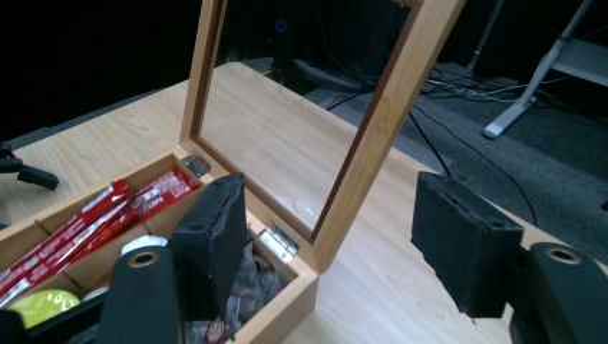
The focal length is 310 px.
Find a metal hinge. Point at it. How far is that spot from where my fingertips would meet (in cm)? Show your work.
Where the fingertips would meet: at (328, 190), depth ≈ 11.2 cm
Metal hinge: at (284, 247), depth ≈ 27.4 cm
Ahead = object depth − fingertip depth = 27.4 − 11.2 = 16.2 cm
Right of the fingertips ≈ -2.5 cm
Down from the fingertips ≈ 6.0 cm
Straight-line distance = √(ahead² + right² + down²) = √(16.2² + (-2.5)² + 6.0²) = 17.5 cm
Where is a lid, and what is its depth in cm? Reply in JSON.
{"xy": [309, 156], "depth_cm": 26.7}
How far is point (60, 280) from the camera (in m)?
0.26
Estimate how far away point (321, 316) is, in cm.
30.7
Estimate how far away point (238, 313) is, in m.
0.25
